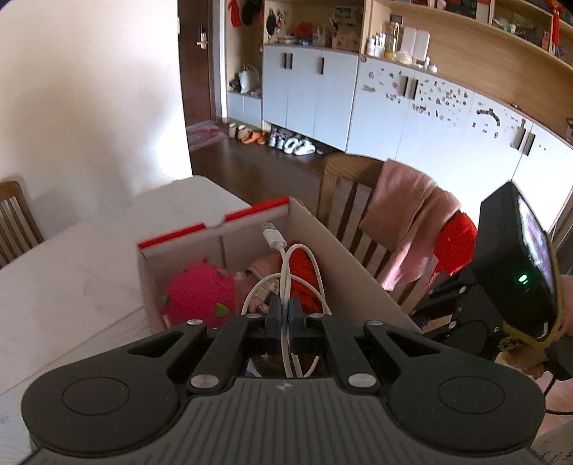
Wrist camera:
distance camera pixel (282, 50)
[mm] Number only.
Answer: 1828
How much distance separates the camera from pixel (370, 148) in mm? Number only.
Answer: 1810
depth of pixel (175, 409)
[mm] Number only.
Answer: 46
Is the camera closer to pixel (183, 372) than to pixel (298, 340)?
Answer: yes
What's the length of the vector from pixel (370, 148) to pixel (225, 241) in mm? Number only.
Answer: 1764
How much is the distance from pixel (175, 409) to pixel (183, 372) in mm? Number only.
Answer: 23
